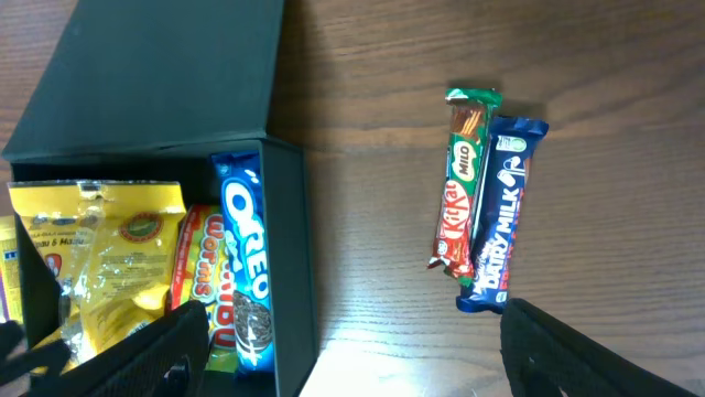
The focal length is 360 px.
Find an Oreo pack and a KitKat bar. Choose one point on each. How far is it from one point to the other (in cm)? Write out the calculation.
Oreo pack: at (236, 164), depth ≈ 26.7 cm
KitKat bar: at (474, 103), depth ≈ 25.3 cm
Offset in the image plane ≈ 17.8 cm
Depth offset = 26.7 - 25.3 = 1.4 cm
Total distance = √(offset in the image plane² + depth offset²) = √(17.8² + 1.4²) = 17.9 cm
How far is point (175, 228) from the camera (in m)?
0.274
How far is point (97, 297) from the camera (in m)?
0.243
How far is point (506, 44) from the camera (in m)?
0.266
